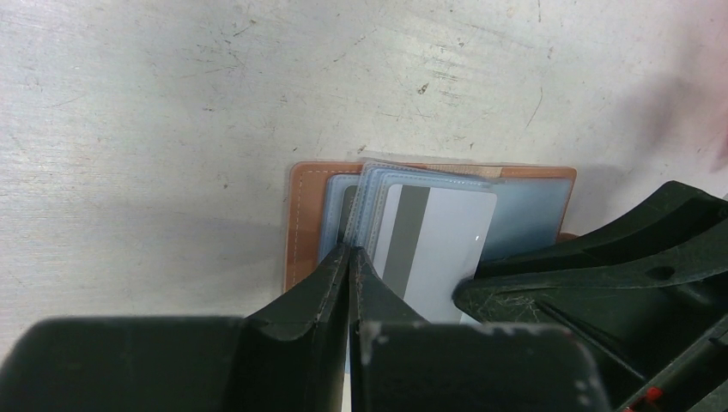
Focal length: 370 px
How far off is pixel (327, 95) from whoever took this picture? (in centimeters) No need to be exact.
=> 13cm
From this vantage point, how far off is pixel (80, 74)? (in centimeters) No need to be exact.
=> 10cm
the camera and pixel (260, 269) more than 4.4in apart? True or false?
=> true
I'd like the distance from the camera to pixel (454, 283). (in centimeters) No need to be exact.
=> 18cm
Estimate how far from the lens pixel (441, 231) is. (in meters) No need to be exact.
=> 0.16m
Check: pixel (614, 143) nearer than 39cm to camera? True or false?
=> true
